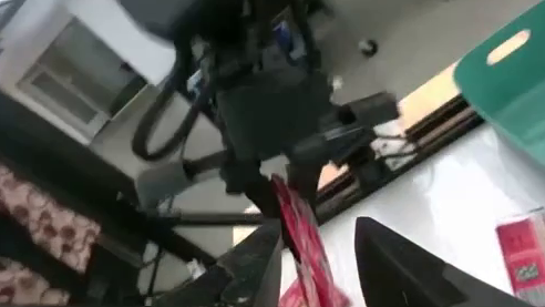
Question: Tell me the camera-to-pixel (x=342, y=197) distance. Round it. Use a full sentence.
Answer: The z-distance from the camera to pixel (x=342, y=197) is 64 cm.

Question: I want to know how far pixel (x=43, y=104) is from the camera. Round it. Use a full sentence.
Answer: Pixel (x=43, y=104) has a depth from the camera of 478 cm.

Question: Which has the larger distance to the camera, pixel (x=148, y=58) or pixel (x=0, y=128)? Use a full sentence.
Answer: When pixel (x=148, y=58) and pixel (x=0, y=128) are compared by camera distance, the farther is pixel (x=148, y=58).

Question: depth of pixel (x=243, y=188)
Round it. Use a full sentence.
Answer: In this image, the depth of pixel (x=243, y=188) is roughly 24 cm.

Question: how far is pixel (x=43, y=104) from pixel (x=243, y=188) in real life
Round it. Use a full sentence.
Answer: A straight line from pixel (x=243, y=188) to pixel (x=43, y=104) would be 547 cm long.

